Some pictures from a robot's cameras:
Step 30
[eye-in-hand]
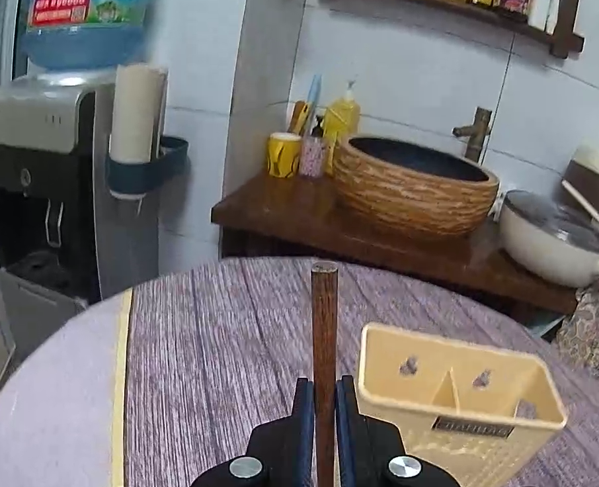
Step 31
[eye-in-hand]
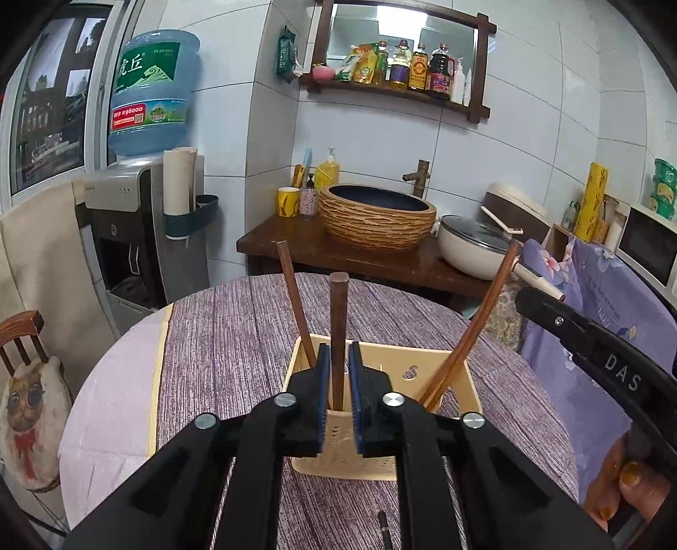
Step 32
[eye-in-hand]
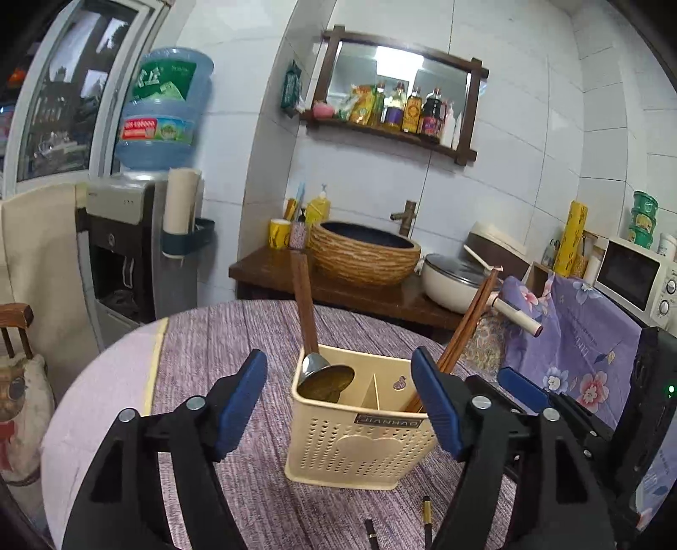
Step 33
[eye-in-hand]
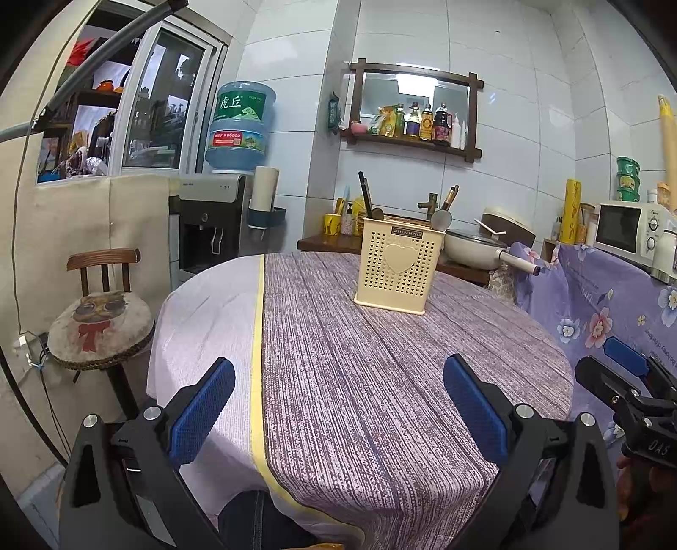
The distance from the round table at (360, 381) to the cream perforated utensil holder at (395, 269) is nine inches.
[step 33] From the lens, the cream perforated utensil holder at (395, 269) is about seventeen inches away.
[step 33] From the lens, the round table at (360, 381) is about ten inches away.
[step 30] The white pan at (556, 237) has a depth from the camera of twenty-six inches.
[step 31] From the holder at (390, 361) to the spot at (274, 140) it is thirty-four inches.
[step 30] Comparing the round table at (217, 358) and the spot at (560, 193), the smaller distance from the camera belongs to the round table at (217, 358).
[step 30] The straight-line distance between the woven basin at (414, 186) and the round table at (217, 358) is nineteen inches.
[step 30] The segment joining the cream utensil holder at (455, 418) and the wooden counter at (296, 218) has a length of twenty-five inches.
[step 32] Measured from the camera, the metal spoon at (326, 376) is seven inches away.
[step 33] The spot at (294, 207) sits forty-three inches from the camera.
